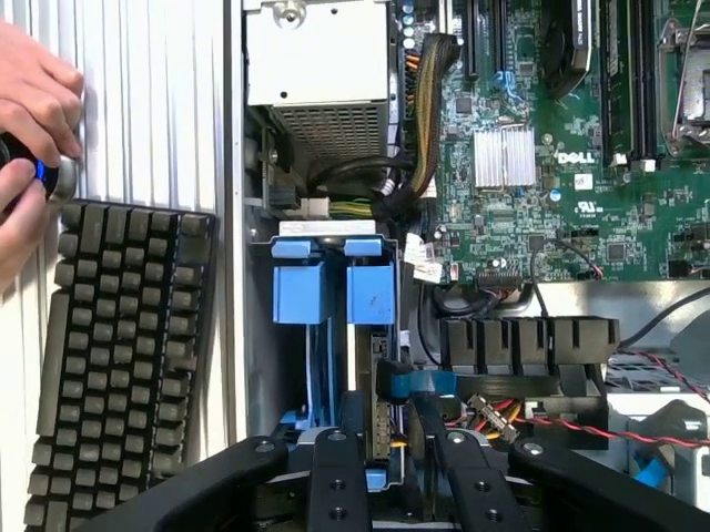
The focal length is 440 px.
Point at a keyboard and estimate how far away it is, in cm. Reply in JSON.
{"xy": [117, 367], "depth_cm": 34.3}
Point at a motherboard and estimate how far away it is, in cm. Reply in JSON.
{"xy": [555, 166], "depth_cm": 32.9}
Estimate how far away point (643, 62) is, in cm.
31.9
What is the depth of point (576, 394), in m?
0.249
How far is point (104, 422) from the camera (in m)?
0.344
